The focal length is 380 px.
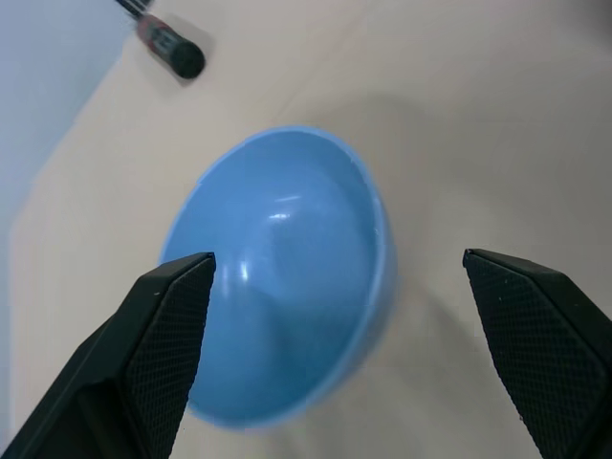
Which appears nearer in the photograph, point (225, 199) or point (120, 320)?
point (120, 320)

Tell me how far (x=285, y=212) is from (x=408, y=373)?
115mm

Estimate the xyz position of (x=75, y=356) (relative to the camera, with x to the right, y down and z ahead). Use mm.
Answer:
(-38, 20, 61)

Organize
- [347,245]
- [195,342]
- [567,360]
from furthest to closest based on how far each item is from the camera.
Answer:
[347,245]
[195,342]
[567,360]

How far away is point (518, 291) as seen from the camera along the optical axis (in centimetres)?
7.8

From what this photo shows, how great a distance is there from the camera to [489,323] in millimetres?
91

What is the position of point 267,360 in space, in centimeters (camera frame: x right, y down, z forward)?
(-2.1, 6.6, 19.2)

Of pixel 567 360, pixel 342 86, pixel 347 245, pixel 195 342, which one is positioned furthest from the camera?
pixel 342 86

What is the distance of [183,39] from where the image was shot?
0.400 meters

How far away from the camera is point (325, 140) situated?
179 millimetres

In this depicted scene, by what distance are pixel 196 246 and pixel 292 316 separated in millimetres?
68

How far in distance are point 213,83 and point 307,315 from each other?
288mm

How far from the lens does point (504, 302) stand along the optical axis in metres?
0.084

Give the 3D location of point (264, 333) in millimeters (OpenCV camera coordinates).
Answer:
(-24, 56, 208)

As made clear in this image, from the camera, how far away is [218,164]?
0.212 metres

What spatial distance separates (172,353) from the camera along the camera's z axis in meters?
0.072

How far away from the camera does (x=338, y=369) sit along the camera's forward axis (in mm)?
126

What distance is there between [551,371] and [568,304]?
0.041ft

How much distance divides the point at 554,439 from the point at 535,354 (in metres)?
0.015

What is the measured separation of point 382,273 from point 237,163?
0.371 ft

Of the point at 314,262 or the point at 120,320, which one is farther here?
the point at 314,262

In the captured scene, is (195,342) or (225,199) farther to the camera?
(225,199)

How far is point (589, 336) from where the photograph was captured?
6.2 cm
